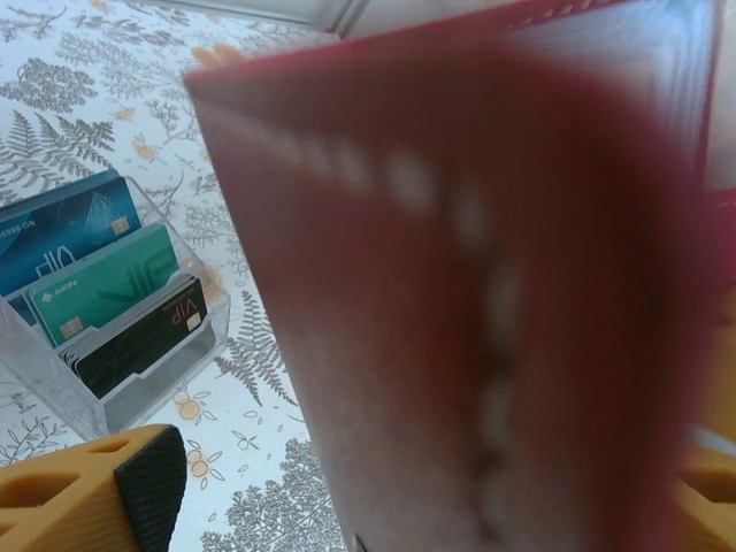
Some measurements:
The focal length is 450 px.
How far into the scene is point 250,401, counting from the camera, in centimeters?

31.7cm

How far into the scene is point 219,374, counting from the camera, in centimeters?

31.5cm

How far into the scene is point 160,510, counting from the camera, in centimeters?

8.5cm

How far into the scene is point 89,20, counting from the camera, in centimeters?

43.1cm

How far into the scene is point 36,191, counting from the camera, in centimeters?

31.0cm

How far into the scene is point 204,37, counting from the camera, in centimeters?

52.4cm

